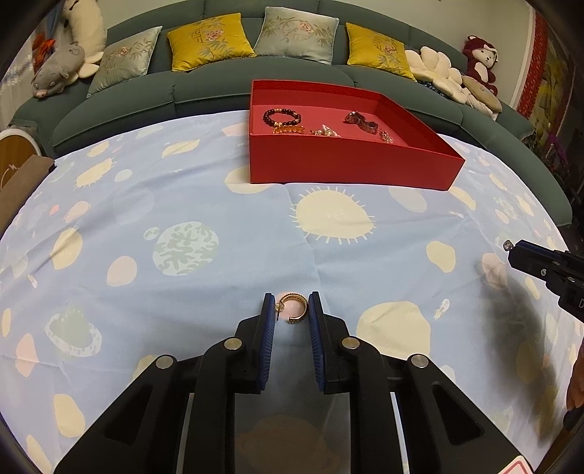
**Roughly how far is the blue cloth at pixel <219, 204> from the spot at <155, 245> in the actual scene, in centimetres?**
~6.2 centimeters

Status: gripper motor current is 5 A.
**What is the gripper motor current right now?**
The gripper motor current is 5 A.

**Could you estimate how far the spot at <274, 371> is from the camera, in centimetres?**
It's roughly 10.7 centimeters from the lens.

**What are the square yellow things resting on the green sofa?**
Cushions

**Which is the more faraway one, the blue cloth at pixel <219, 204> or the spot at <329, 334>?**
My answer is the blue cloth at pixel <219, 204>.

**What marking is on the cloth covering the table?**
Pale spots

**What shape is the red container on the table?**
The red container is rectangular.

